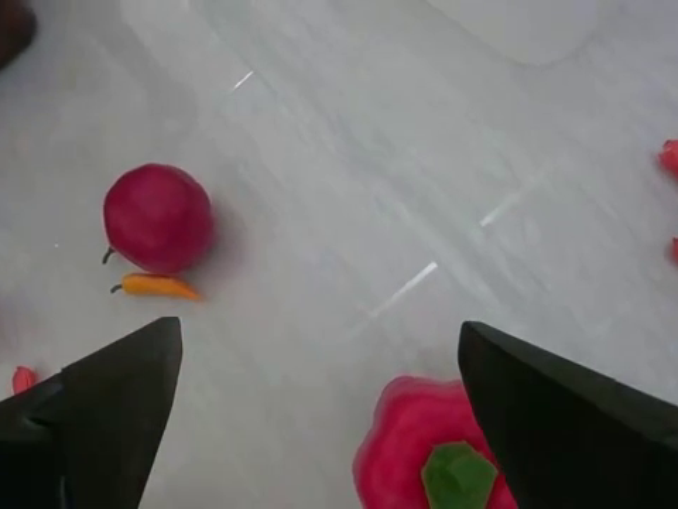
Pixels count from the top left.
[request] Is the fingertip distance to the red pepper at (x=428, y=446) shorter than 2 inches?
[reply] nope
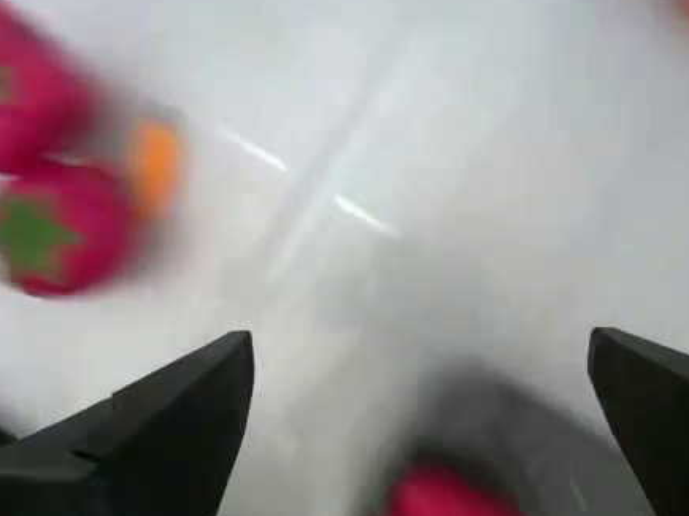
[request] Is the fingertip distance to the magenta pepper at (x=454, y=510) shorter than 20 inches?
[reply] yep
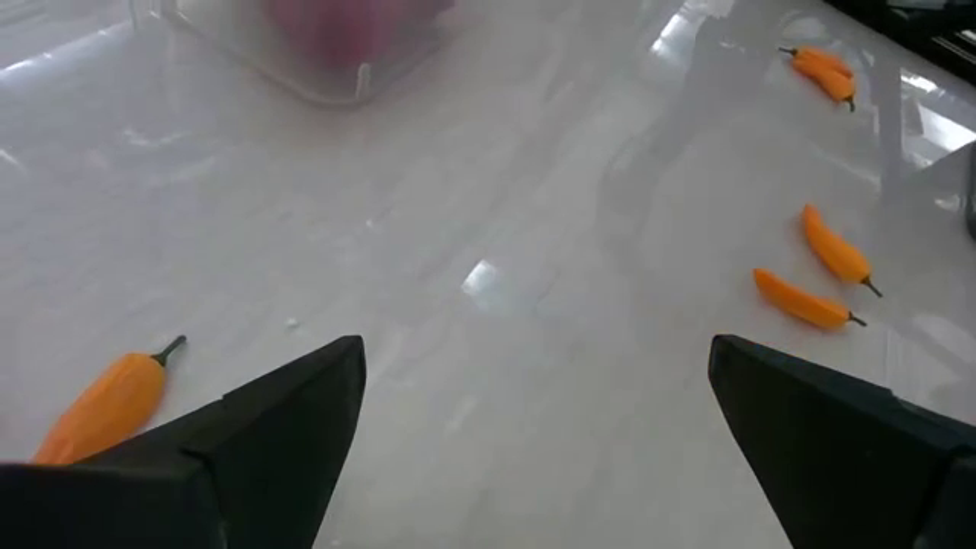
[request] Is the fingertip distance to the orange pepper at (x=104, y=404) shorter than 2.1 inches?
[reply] nope
